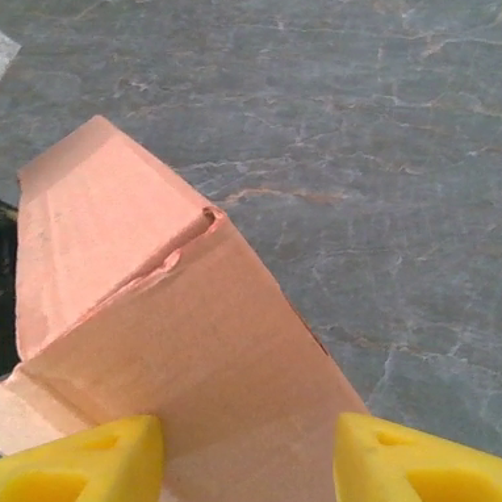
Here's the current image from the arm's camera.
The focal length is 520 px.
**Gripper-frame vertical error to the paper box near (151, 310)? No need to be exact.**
1 inch up

